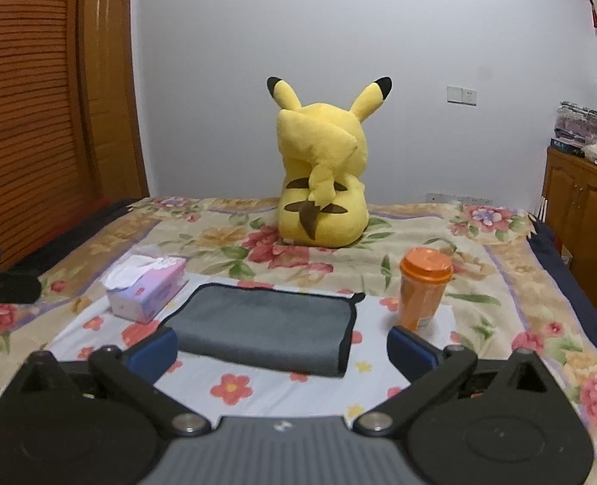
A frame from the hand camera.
- Please tell me the depth of pixel (176, 195) as seen from the camera.
- 1997 millimeters.
- Is the orange lidded cup near (424, 289) less than 260 millimeters out from the lens?
- No.
- Order the tissue box near (147, 289) and the yellow plush toy near (322, 166) by distance to the camera: which is closest?
- The tissue box.
